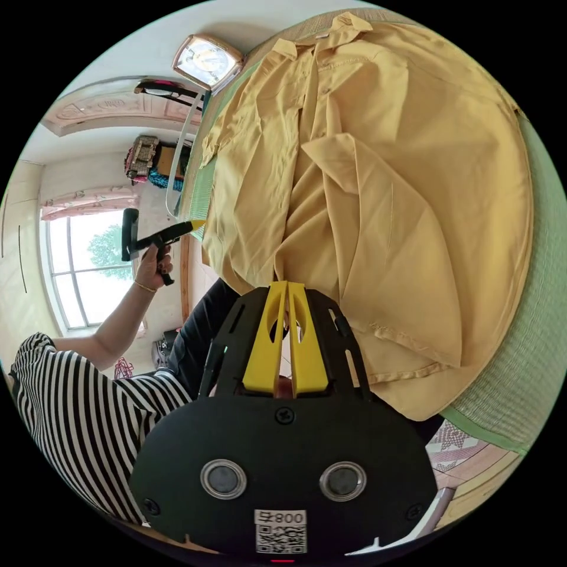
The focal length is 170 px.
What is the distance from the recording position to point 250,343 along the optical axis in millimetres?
74

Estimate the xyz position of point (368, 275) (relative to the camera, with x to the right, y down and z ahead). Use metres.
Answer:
(0.066, -0.010, 0.122)

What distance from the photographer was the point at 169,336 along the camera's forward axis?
249.2 centimetres

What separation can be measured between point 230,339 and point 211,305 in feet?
0.927

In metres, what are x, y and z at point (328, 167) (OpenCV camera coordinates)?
(0.036, -0.103, 0.117)

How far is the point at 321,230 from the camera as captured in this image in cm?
15.2

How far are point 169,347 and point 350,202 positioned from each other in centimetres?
330.8

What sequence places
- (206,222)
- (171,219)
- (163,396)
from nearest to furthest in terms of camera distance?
(163,396), (206,222), (171,219)

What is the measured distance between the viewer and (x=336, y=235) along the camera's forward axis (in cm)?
13.2

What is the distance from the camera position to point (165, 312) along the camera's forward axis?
100.30 inches

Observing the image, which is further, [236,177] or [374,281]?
[236,177]

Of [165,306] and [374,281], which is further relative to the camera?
[165,306]

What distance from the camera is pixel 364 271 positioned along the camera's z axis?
12.5 centimetres

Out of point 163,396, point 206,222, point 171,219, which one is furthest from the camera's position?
point 171,219

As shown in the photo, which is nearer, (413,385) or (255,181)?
(413,385)

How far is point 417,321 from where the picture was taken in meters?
0.097

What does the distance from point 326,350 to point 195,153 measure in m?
0.919

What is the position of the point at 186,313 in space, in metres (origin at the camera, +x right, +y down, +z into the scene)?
(-1.877, 0.470, 2.792)

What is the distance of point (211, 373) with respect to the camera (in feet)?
0.206

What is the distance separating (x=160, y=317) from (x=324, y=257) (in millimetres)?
3350

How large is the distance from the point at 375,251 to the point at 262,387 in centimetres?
11.8

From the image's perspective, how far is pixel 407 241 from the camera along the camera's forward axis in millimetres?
97
